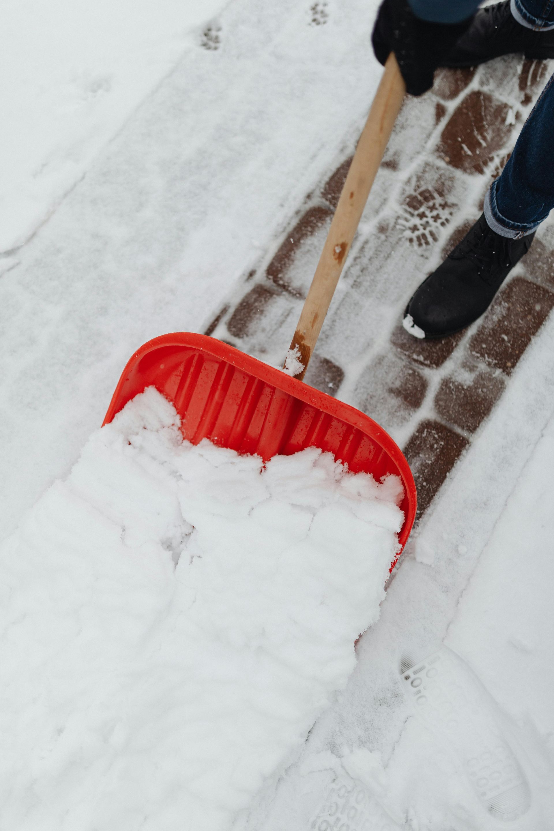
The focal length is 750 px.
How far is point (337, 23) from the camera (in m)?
1.440
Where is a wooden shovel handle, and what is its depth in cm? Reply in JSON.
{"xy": [351, 209], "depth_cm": 95.7}
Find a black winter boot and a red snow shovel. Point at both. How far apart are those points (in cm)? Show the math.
Black winter boot: at (464, 282), depth ≈ 125.0 cm
Red snow shovel: at (266, 391), depth ≈ 110.0 cm
Difference in the image plane ≈ 37.9 cm
Depth difference = 125.0 − 110.0 = 15.0 cm
Total distance = √(difference in the image plane² + depth difference²) = √(37.9² + 15.0²) = 40.8 cm
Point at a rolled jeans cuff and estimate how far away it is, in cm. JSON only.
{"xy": [502, 220], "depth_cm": 117.9}
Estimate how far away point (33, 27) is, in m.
1.421
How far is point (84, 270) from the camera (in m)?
1.303
